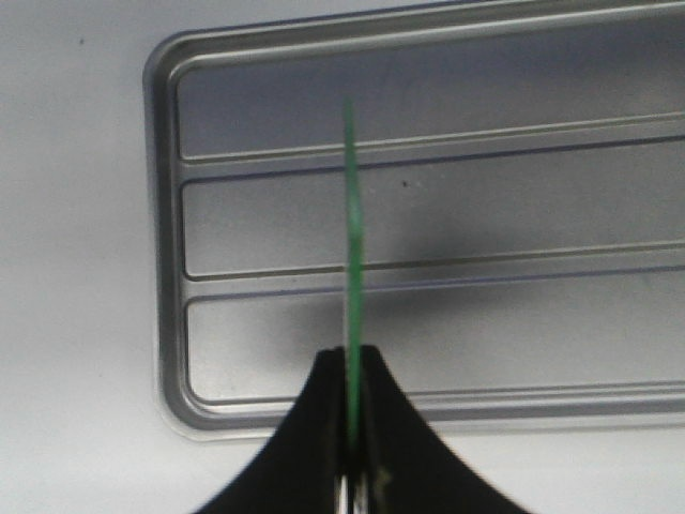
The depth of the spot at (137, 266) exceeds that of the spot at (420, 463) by 0.125 metres.
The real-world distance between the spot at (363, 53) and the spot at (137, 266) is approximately 0.117 metres.
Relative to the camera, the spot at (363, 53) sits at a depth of 0.198 metres.
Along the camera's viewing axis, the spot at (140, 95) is 0.206 metres out.
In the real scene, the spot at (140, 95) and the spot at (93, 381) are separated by 0.109 metres, point to point.
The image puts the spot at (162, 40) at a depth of 0.208 metres.
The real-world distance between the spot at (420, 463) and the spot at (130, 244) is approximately 0.159 metres.
